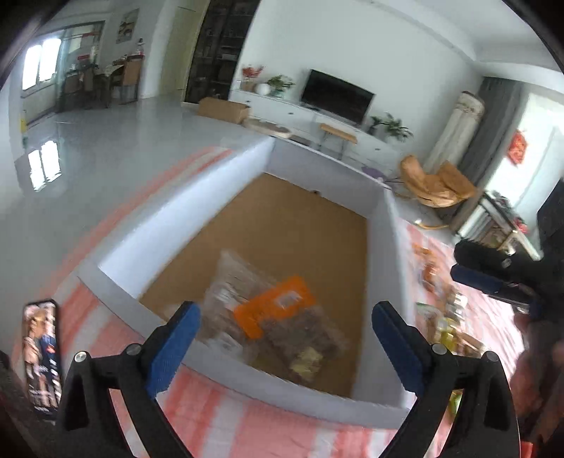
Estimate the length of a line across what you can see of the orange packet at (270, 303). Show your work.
Actual span ~ 3.9 cm
Edge pixels: (264, 292), (281, 319)
Span in the image = sqrt((281 - 264)**2 + (319 - 292)**2) = 32 px
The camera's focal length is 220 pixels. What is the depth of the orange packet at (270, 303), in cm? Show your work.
Distance = focal length * actual span / span in the image = 220 * 3.9 / 32 = 26.8 cm
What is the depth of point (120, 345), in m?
0.160
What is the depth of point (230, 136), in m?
2.159
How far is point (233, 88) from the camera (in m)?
2.415
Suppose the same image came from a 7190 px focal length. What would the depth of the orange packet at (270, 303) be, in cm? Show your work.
Distance = focal length * actual span / span in the image = 7190 * 3.9 / 32 = 876.3 cm
